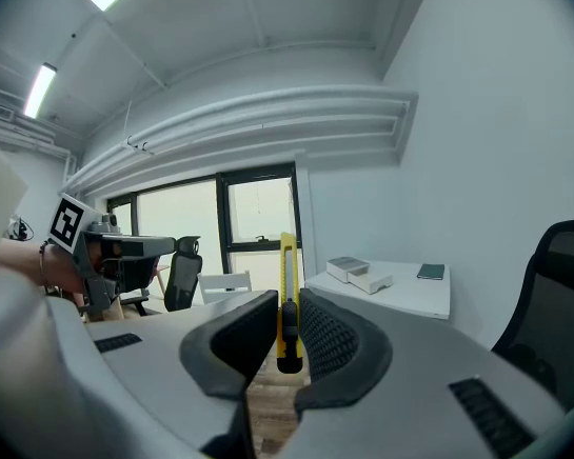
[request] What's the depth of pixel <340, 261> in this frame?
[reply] ~1.09 meters
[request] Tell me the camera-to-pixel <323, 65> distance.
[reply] ~1.15 meters
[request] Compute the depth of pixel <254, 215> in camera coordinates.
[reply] ~1.79 meters
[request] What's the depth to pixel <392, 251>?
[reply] ~1.36 meters
